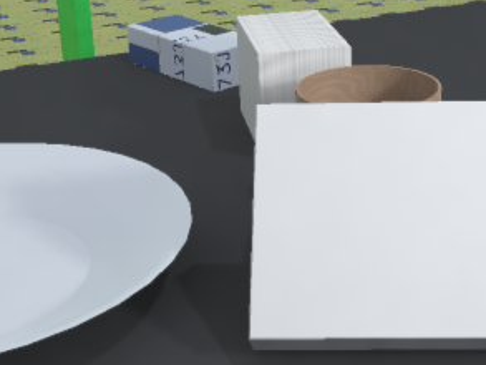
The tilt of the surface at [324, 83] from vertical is 1 deg.
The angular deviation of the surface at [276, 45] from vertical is 88 deg.
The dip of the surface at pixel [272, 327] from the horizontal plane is 45 deg.
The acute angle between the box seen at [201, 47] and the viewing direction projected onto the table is 37 deg.
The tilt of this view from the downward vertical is 67 deg.
